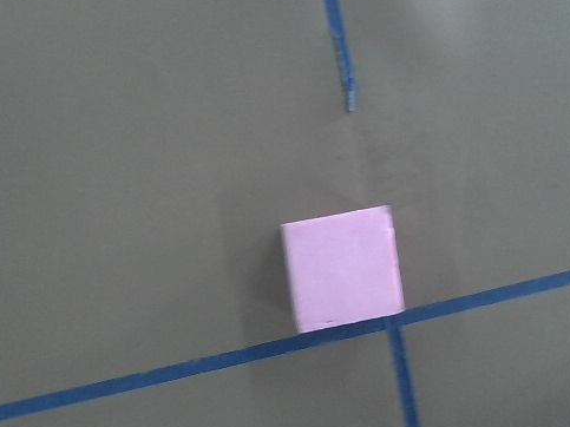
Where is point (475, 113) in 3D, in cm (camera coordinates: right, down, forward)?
(13.4, -7.1, 38.2)

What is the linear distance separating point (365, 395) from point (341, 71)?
222mm

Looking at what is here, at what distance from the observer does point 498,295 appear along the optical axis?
37.6 centimetres

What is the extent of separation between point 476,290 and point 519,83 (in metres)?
0.151

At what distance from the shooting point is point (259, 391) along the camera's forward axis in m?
0.366

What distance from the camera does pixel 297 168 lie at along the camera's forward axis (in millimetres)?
375

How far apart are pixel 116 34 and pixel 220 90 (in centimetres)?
7.8

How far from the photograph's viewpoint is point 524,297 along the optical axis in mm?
377

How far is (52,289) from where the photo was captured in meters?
0.364

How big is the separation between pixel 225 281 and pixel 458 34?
0.778 ft

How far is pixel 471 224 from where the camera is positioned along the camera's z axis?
14.89 inches

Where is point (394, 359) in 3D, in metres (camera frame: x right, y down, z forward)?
(0.075, 0.099, 0.371)

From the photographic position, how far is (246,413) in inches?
14.38

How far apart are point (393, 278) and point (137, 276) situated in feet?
0.550

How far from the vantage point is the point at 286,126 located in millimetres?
376

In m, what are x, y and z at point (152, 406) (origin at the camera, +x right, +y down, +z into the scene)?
(-0.086, 0.126, 0.363)

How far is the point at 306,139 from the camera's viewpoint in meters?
0.376

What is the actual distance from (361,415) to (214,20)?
286mm
